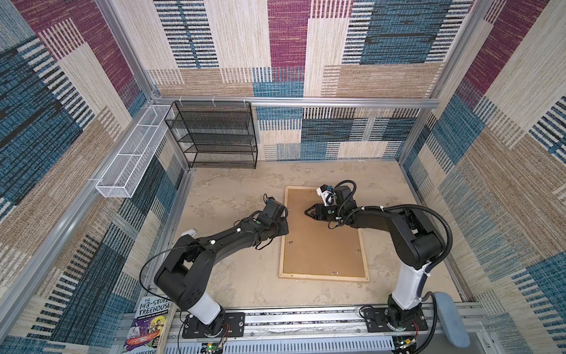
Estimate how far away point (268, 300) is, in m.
0.803
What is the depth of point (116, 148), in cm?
73.8
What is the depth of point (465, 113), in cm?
81.9
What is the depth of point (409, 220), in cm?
58.2
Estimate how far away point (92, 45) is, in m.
0.668
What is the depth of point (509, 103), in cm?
65.7
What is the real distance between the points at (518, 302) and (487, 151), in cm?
46.0
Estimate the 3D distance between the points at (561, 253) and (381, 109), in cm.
75.5
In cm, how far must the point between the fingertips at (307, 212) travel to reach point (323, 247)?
15.8
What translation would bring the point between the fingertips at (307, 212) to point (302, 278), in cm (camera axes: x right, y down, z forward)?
-3.4, 22.9, -13.1
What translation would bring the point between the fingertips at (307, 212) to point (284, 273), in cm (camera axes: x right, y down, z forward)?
-10.1, 21.0, -13.2
